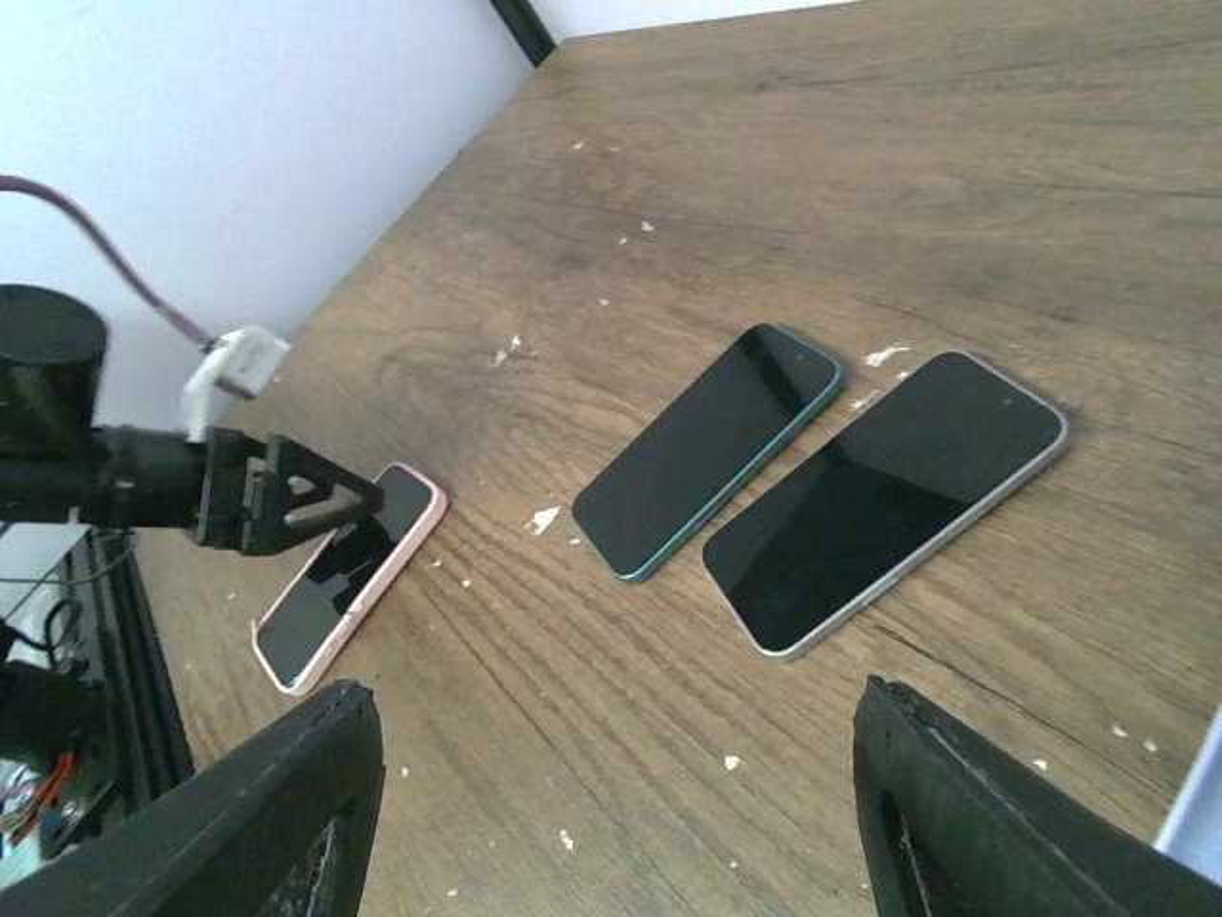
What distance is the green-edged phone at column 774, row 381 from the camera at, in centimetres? 37.0 cm.
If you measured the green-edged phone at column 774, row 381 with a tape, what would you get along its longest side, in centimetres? 14.6 cm.
